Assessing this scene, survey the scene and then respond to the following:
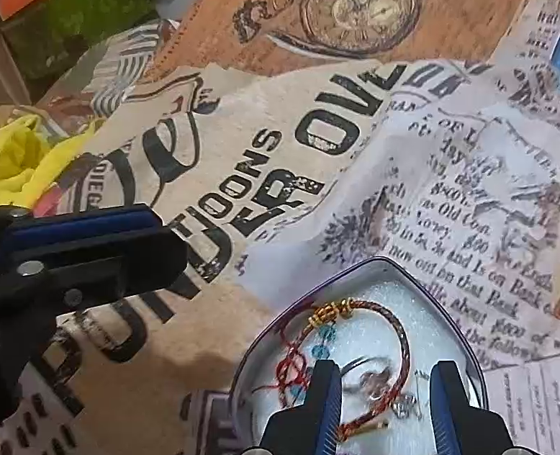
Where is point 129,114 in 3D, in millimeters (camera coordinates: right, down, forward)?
(-187, -136, 508)

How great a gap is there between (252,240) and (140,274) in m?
0.111

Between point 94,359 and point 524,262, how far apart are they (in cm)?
21.3

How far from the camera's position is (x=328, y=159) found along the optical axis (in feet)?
0.863

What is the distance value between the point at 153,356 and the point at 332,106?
0.183 metres

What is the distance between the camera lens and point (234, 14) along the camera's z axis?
49.8 cm

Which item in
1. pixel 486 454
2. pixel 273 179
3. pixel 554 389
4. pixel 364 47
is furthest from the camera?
pixel 364 47

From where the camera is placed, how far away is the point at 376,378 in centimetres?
16.2

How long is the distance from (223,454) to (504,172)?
204 millimetres

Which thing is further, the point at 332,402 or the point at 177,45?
the point at 177,45

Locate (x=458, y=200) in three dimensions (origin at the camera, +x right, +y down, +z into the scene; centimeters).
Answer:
(9.3, -1.5, 22.0)

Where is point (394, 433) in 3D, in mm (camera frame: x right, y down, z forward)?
(39, 75, 145)

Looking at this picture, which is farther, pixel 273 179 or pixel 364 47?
pixel 364 47

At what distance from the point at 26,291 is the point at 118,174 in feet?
0.797

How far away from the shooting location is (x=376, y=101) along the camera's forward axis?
0.901 feet

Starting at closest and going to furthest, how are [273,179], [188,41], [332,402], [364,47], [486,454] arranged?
[486,454]
[332,402]
[273,179]
[364,47]
[188,41]

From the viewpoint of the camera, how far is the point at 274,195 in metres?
0.267

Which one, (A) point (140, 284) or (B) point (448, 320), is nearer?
(A) point (140, 284)

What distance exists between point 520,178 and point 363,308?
0.384 ft

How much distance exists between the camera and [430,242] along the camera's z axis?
0.216m

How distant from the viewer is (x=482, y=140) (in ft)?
0.762

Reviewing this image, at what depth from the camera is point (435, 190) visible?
230 millimetres

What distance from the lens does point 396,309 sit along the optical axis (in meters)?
0.179
